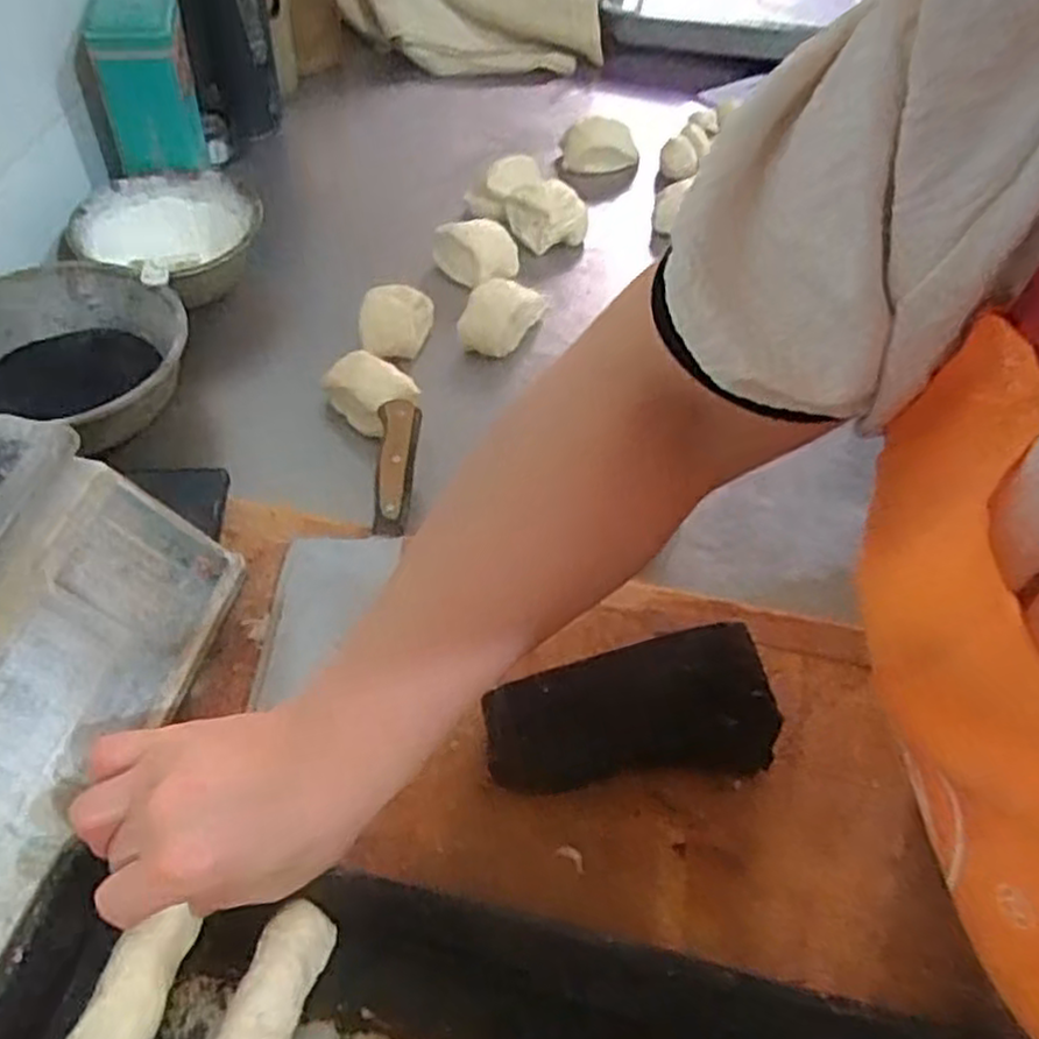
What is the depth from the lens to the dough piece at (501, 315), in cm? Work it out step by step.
Edge pixels: (516, 281), (484, 359)
True span across the view ≈ 7.3 cm
Apparent span = sqrt((516 - 484)^2 + (359 - 281)^2) = 84 px
Focal length ≈ 830 px
Distance = focal length * true span / apparent span = 830 * 7.3 / 84 = 72.1 cm
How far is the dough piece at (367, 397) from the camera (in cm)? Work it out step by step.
Edge pixels: (323, 377), (381, 435)
True span across the view ≈ 6.6 cm
Apparent span = sqrt((381 - 323)^2 + (435 - 377)^2) = 82 px
Distance = focal length * true span / apparent span = 830 * 6.6 / 82 = 66.8 cm
